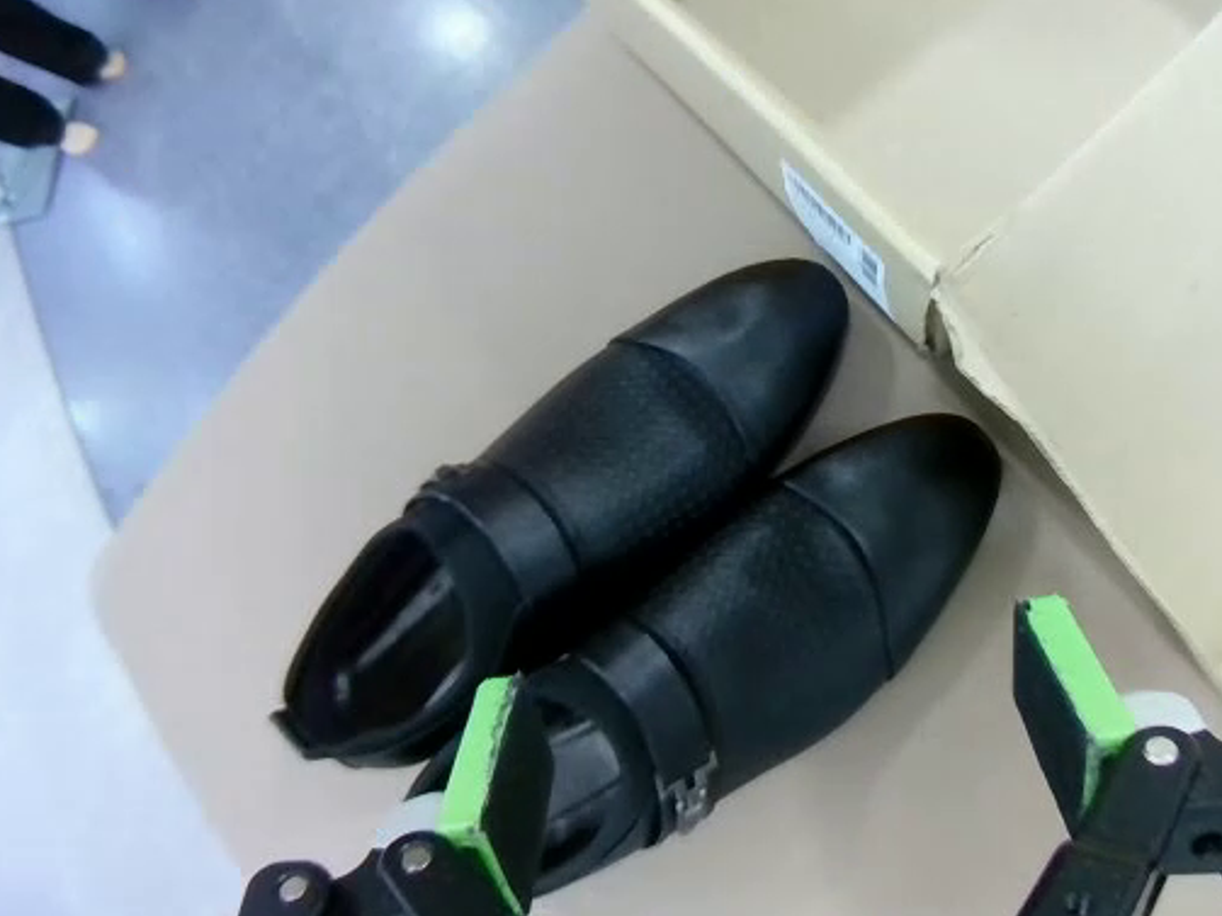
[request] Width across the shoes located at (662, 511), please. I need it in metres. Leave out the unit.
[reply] 0.073
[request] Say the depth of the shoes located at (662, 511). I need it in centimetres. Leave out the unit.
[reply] 30.6
